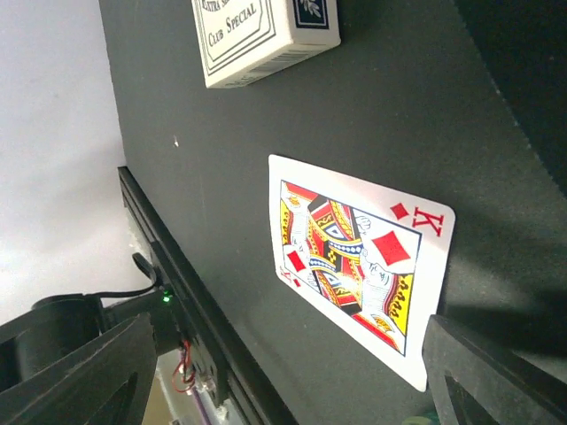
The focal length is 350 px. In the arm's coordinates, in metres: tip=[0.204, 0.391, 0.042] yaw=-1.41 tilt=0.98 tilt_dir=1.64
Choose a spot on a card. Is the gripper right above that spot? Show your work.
Card: pixel (361, 247)
Spot straight below the gripper: (377, 293)
Error right in the picture ≈ -0.008 m
Error up in the picture ≈ 0.012 m
Picture right, in the arm's axes = (cos(yaw), sin(yaw)) = (cos(-1.41), sin(-1.41)) = (0.160, -0.987)
Picture up, in the arm's axes = (-sin(yaw), cos(yaw)) = (0.987, 0.160)
Move = error right × picture right + error up × picture up = -0.008 × (0.160, -0.987) + 0.012 × (0.987, 0.160) = (0.011, 0.010) m
Goal = tip + move = (0.204, 0.391) + (0.011, 0.010) = (0.215, 0.401) m
Length of the move = √(0.011² + 0.010²) = 0.015 m
Lined up (within 0.02 m)? 0.015 < 0.02, so yes
